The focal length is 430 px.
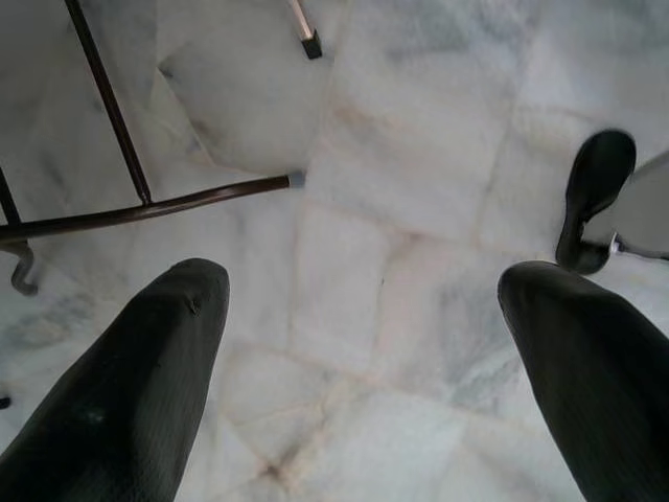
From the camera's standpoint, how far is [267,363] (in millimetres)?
740

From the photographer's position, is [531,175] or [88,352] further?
[531,175]

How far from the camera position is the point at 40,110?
2.850 feet

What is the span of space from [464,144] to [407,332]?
293mm

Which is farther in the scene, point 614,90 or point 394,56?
point 394,56

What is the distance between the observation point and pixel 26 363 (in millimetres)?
911

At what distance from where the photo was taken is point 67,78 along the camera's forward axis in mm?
842

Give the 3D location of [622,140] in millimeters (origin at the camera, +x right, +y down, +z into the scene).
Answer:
(365, -143, 546)

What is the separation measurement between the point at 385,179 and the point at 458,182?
10.8 centimetres

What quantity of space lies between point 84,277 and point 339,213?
1.836 feet

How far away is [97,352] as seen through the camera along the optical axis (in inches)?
2.44

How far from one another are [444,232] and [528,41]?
0.926 feet

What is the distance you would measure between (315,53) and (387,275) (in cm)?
35.8

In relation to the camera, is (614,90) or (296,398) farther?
(296,398)

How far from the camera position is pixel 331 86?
656mm

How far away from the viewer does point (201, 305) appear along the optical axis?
7.9cm

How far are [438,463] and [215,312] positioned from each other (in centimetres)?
68.5

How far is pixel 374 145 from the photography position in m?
0.646

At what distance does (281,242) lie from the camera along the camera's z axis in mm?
709

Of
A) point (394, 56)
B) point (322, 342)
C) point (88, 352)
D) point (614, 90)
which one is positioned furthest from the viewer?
point (322, 342)

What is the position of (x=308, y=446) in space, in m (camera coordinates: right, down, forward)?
(-0.053, 0.335, 0.731)

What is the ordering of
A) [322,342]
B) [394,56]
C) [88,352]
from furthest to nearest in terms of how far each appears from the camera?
[322,342] > [394,56] > [88,352]

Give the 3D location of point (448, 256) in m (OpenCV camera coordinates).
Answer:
(0.163, 0.008, 0.632)
